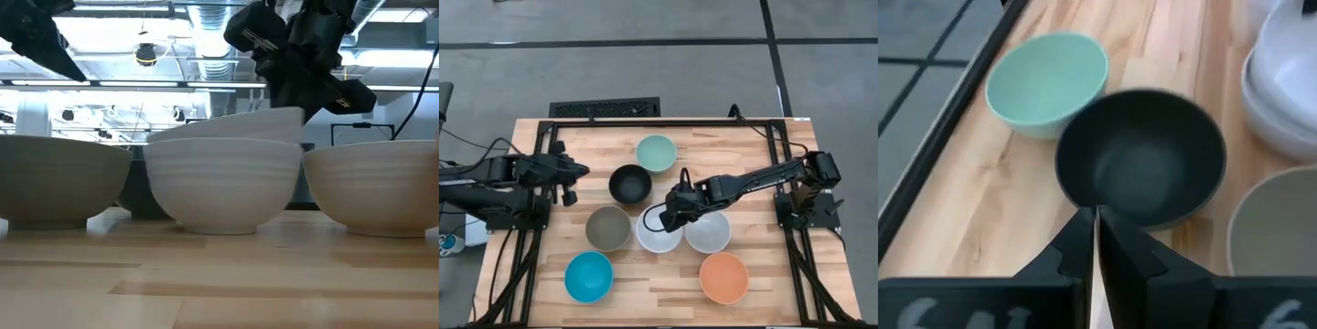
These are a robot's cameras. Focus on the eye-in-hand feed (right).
The side of the gripper that the black bowl located at column 1141, row 164 is on is the right.
Along the tool axis, the black bowl located at column 1141, row 164 sits beyond the tool tip by 0.20 m.
